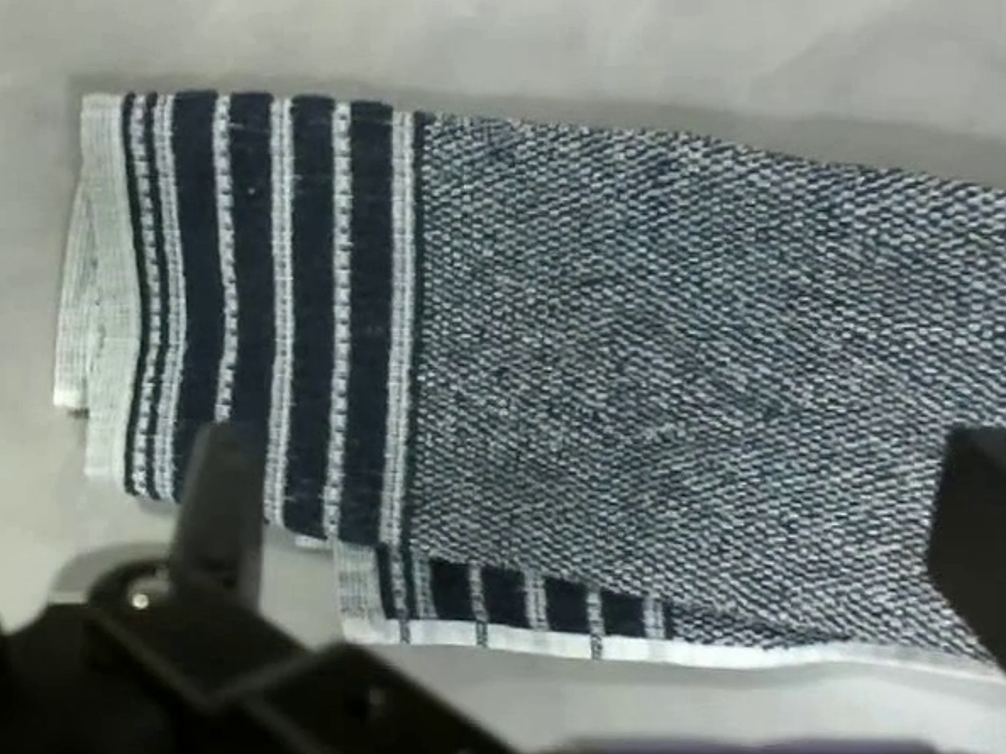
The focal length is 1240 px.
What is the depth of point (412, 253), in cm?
41.6
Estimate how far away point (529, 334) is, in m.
0.414
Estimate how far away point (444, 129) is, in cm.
40.9
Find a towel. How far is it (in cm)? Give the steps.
Location: (729, 341)
Endpoints: (653, 657), (706, 138)
Size in the image = sqrt((706 - 653)^2 + (657 - 138)^2) = 522 px
Physical size ≈ 17.7 cm
Depth = focal length * physical size / size in the image = 1240 * 17.7 / 522 = 42.0 cm
